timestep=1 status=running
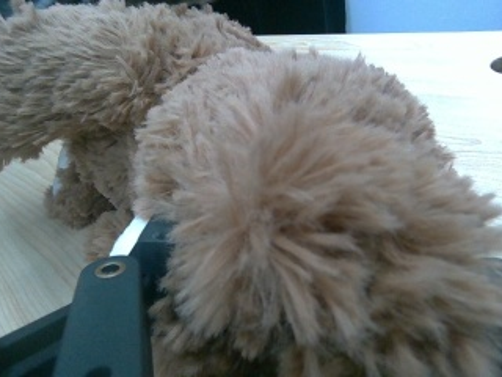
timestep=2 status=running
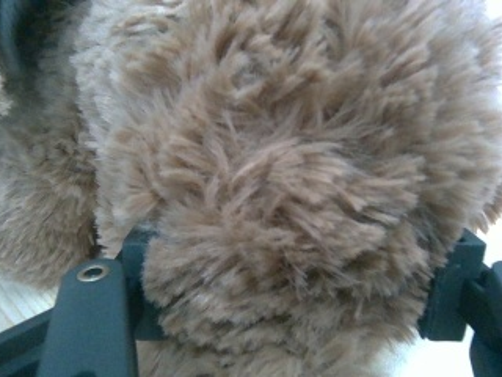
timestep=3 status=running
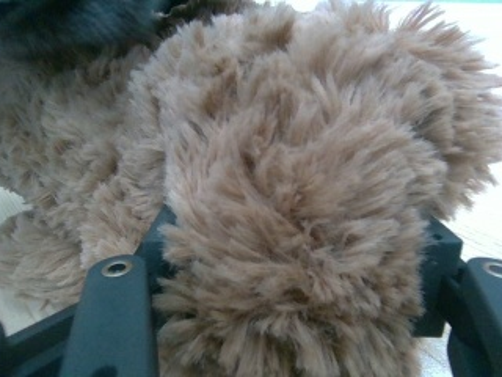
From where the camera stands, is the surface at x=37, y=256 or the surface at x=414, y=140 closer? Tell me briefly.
The surface at x=414, y=140 is closer.
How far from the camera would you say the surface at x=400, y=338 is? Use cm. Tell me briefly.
Somewhere near 7.3 cm.
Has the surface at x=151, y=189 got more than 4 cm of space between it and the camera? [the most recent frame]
Yes
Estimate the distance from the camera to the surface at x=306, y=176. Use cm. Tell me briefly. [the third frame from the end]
Looks like 6.5 cm.
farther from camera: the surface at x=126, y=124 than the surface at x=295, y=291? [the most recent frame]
Yes
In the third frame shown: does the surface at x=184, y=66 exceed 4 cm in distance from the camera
Yes
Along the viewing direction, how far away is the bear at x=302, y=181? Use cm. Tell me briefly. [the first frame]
6.5 cm or so.
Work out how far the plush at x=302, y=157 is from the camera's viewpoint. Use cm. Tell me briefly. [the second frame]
Estimated at 6.6 cm.
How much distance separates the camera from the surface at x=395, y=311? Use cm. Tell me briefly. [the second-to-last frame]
Close to 7.4 cm.
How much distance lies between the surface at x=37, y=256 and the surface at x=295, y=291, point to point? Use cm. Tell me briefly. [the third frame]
Straight line: 15.7 cm.
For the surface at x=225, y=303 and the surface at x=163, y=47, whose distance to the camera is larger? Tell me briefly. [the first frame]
That would be the surface at x=163, y=47.
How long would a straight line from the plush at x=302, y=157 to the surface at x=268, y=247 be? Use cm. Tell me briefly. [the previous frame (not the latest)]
approx 1.9 cm
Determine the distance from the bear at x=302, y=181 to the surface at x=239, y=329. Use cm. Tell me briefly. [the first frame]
It's about 3.0 cm.
